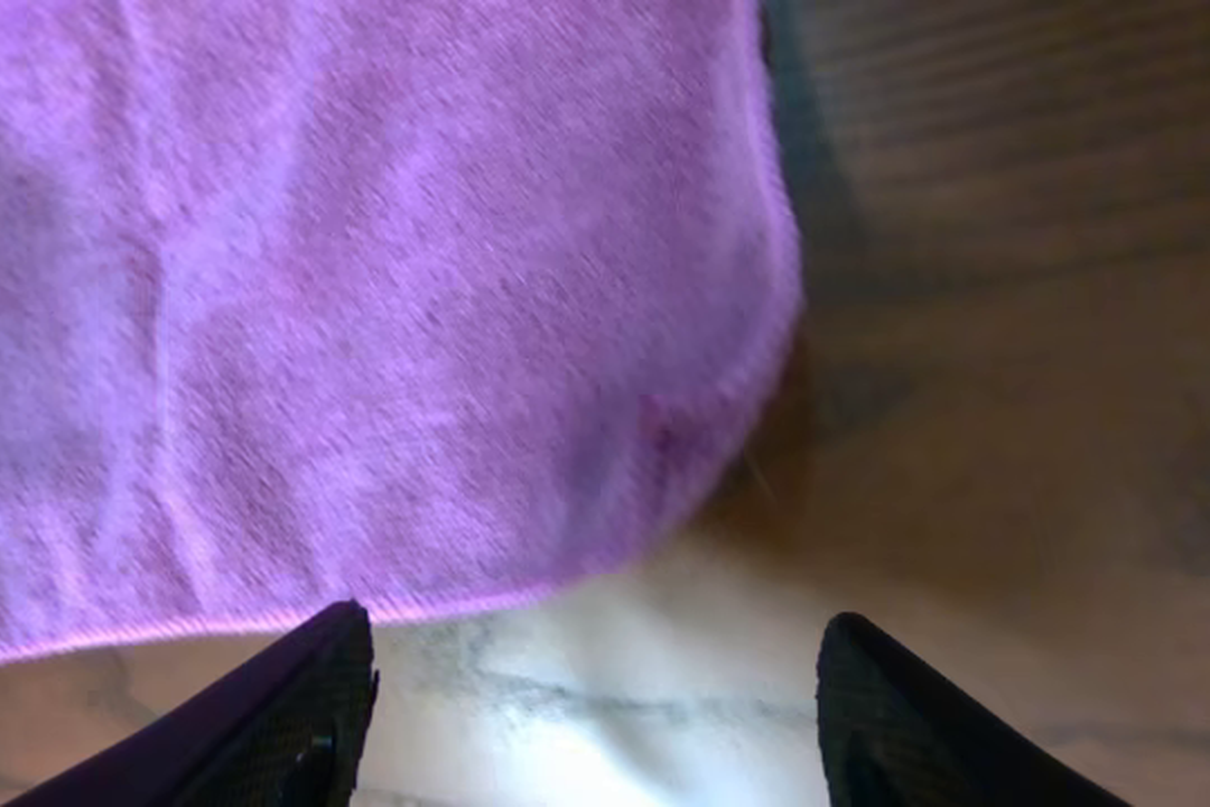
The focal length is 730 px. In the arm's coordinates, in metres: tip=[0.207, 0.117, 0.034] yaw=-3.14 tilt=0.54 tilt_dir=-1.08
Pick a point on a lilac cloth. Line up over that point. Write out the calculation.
Lilac cloth: at (343, 276)
Going straight down, the gripper lands at: (660, 590)
Error right in the picture ≈ -0.068 m
Error up in the picture ≈ 0.064 m
Picture right, in the arm's axes = (cos(yaw), sin(yaw)) = (cos(-3.14), sin(-3.14)) = (-1.000, -0.002)
Picture up, in the arm's axes = (-sin(yaw), cos(yaw)) = (0.002, -1.000)
Move = error right × picture right + error up × picture up = -0.068 × (-1.000, -0.002) + 0.064 × (0.002, -1.000) = (0.068, -0.064) m
New position = tip + move = (0.207, 0.117) + (0.068, -0.064) = (0.275, 0.053) m
Distance to move = √(0.068² + (-0.064)²) = 0.093 m
Lined up to begin with (within 0.02 m)? 0.093 ≥ 0.02, so no
